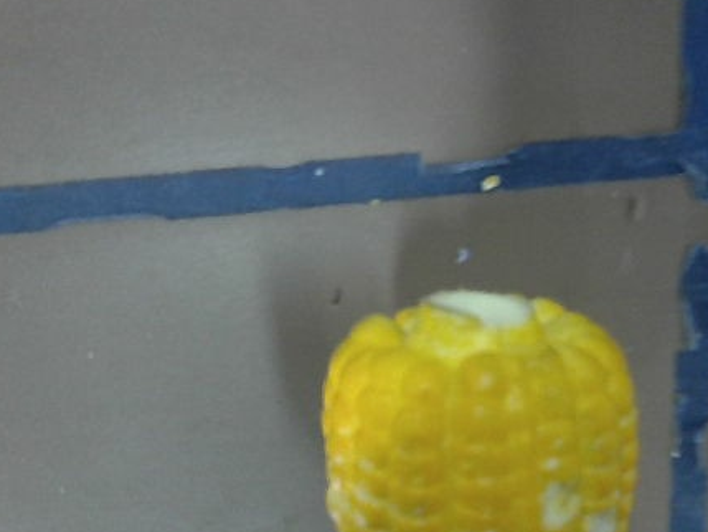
For this image, determine the depth of the spot at pixel x=324, y=175.
17.7 cm.

For this image, determine the depth of the spot at pixel x=345, y=63.
17.0 cm.

For this image, determine the depth of the spot at pixel x=48, y=199.
18.0 cm.

For this image, determine the depth of the spot at pixel x=639, y=420.
18.8 cm.

For this image, determine the depth of the spot at pixel x=509, y=190.
17.6 cm.

